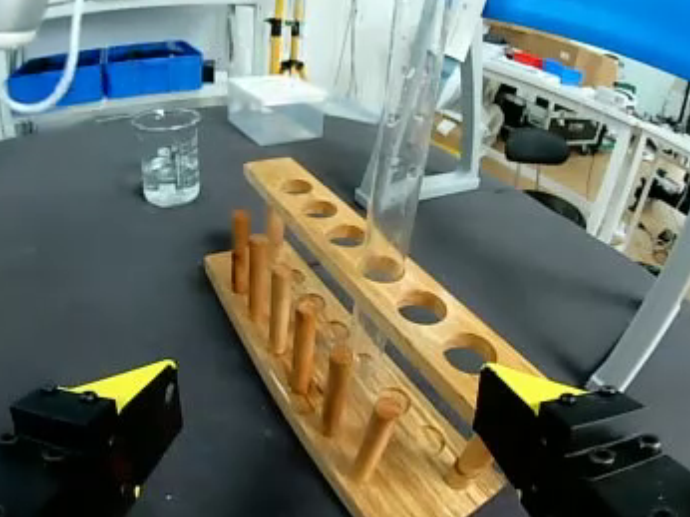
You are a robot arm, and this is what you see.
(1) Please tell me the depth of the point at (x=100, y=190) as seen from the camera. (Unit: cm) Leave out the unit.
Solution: 39.5
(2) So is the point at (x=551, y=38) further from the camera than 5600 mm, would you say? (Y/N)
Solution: N
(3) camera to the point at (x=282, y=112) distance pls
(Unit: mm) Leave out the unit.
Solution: 521
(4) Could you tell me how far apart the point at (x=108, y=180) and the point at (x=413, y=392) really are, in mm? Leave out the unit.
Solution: 392
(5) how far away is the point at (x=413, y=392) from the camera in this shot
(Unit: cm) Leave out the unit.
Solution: 22.5
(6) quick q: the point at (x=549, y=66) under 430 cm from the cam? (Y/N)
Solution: Y
